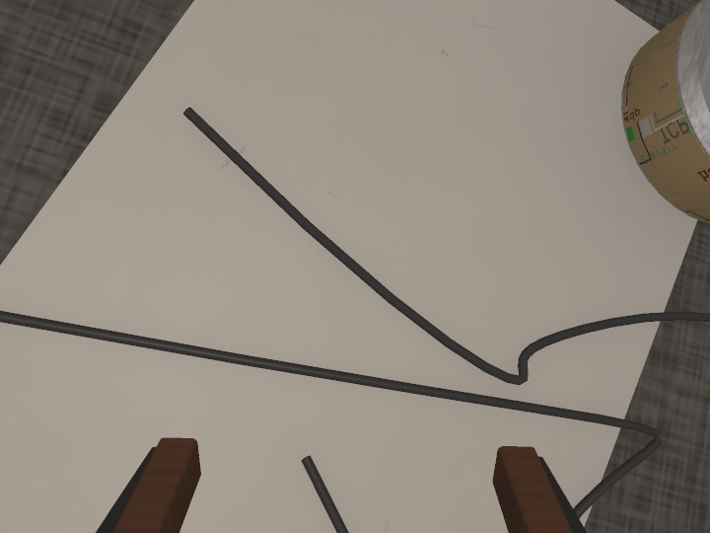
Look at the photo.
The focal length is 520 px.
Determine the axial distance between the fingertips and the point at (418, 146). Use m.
That'd be 0.114m.
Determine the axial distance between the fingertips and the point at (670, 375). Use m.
That'd be 0.092m.
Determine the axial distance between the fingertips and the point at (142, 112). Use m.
That'd be 0.099m.
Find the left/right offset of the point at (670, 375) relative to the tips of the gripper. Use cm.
Close to 11.9cm to the right.
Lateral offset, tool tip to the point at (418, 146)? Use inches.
That's 0.9in to the right.
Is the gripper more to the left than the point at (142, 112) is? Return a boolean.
False
